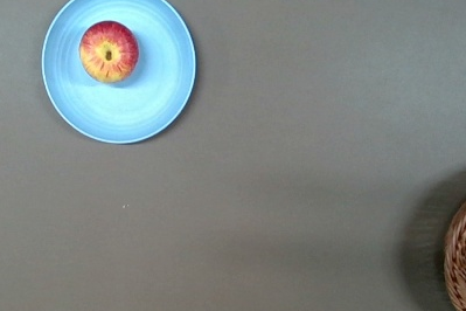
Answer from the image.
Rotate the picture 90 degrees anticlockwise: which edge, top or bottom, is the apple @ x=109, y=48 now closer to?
bottom
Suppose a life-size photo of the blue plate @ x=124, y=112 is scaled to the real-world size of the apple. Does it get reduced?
yes
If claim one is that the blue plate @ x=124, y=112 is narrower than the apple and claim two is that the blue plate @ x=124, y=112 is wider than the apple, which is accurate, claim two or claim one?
claim two
